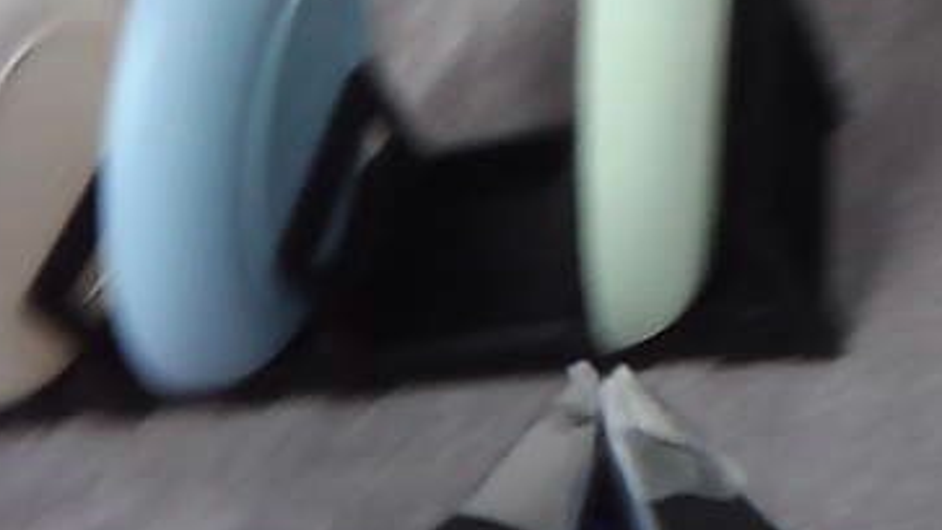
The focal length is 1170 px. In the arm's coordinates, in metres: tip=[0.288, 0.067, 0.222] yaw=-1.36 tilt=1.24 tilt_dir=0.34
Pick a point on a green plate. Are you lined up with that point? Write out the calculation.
Green plate: pixel (657, 16)
Where the gripper would land if it went straight down: below the image
Error right in the image: about -0.003 m
Error up in the image: about 0.151 m
Image right, in the arm's axes = (cos(yaw), sin(yaw)) = (cos(-1.36), sin(-1.36)) = (0.209, -0.978)
Image up, in the arm's axes = (-sin(yaw), cos(yaw)) = (0.978, 0.209)
Move = error right * image right + error up * image up = -0.003 * (0.209, -0.978) + 0.151 * (0.978, 0.209) = (0.147, 0.034) m
Goal = tip + move = (0.288, 0.067) + (0.147, 0.034) = (0.435, 0.101) m
Distance to move = sqrt(0.147^2 + 0.034^2) = 0.151 m
Lined up (within 0.02 m)? 0.151 >= 0.02, so no
